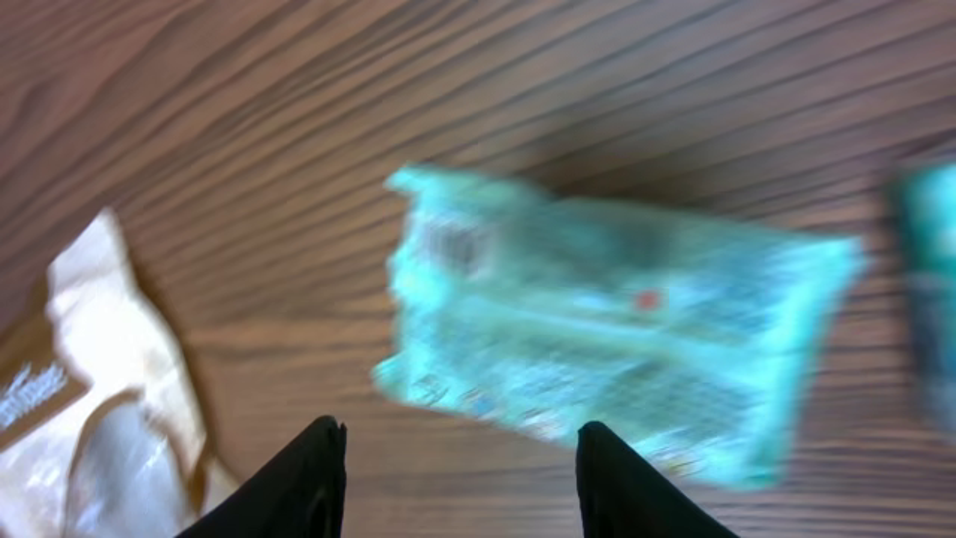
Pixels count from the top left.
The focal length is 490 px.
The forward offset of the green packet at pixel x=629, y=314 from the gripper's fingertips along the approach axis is 4.9 centimetres.
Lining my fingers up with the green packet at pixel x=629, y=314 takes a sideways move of 4.4 centimetres to the right.
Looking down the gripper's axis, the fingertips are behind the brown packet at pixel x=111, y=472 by 8.4 centimetres.
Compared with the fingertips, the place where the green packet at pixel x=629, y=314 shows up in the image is higher.
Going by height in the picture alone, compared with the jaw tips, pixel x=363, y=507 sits lower.
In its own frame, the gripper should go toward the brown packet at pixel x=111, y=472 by 16.2 centimetres to the left and 10.2 centimetres down.
